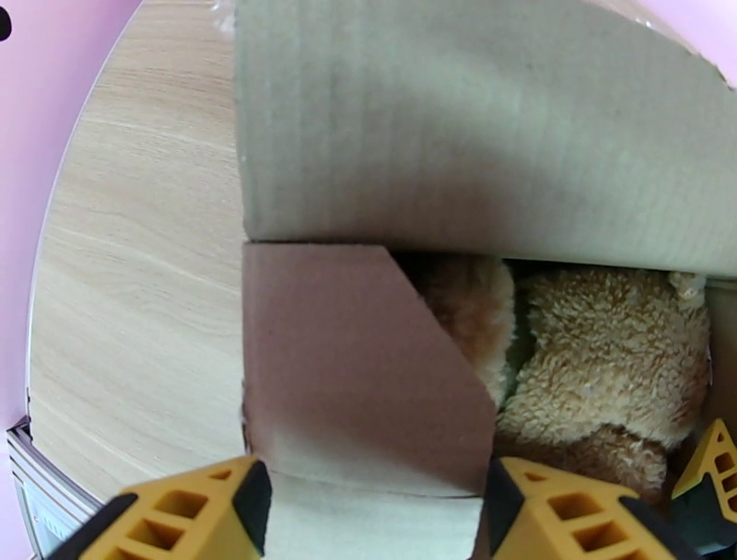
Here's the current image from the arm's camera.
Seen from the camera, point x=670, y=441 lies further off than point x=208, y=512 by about 0.082 m.
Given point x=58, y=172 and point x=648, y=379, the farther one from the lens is point x=58, y=172.
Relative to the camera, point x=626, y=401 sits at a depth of 0.151 m.
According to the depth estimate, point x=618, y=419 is 0.154 m from the camera.
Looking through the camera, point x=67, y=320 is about 0.260 m away.
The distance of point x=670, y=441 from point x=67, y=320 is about 0.452 m.
